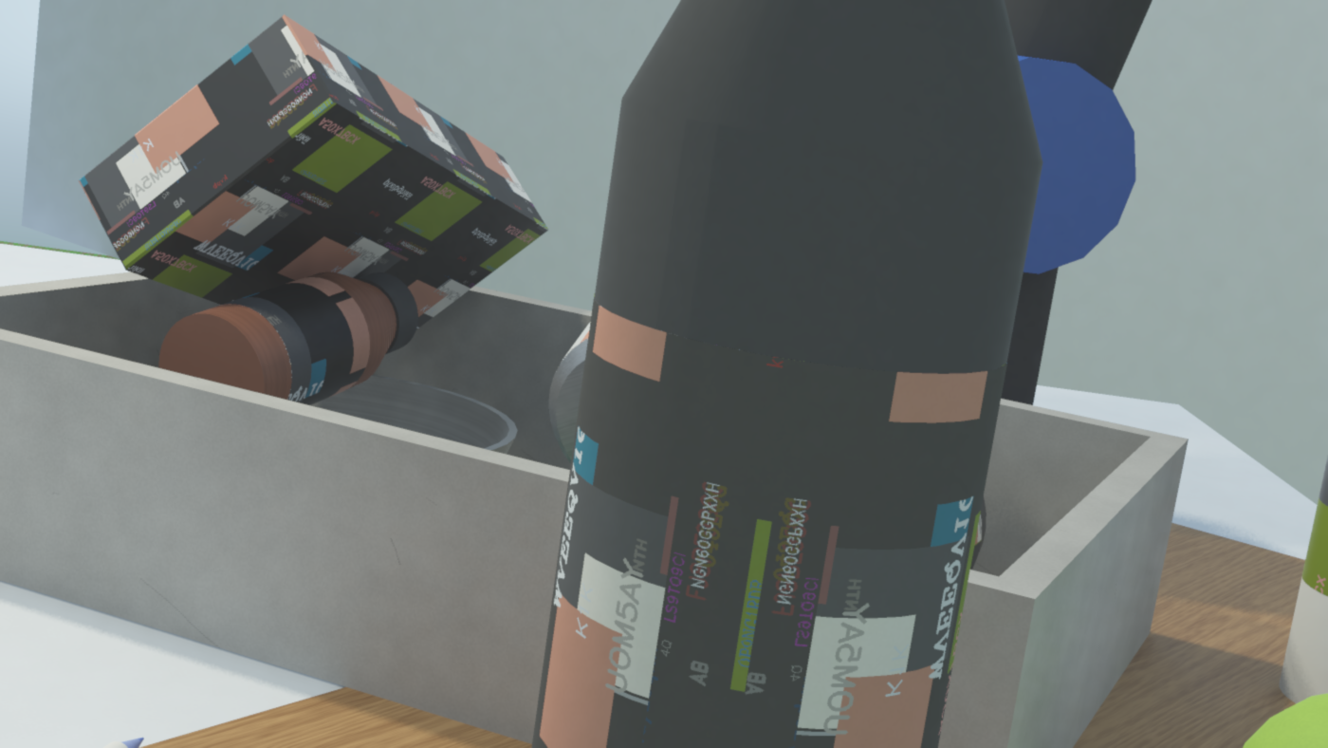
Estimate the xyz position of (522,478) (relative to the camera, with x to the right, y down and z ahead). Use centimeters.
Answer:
(-3.8, 2.8, 52.6)

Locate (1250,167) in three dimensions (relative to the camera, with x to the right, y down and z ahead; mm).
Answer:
(905, -318, 2995)

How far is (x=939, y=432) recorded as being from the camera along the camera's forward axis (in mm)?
329

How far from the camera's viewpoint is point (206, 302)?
0.764m

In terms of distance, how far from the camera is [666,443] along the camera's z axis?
0.328m

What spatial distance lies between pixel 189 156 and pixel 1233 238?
260.6cm

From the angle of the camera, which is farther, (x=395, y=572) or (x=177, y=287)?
(x=177, y=287)

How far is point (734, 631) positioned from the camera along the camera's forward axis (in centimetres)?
32.7

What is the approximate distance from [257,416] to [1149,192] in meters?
2.721

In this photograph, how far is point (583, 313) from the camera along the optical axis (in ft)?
2.594

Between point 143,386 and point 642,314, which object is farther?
point 143,386

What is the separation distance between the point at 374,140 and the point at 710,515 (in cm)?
35.6

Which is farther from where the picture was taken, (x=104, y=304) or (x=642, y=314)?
(x=104, y=304)

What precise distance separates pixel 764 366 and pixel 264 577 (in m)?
0.284

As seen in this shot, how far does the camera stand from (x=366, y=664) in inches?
21.75

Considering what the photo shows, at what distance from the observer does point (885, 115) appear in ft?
1.027

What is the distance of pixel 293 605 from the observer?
1.837 ft

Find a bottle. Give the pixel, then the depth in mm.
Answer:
[296,336], 646 mm
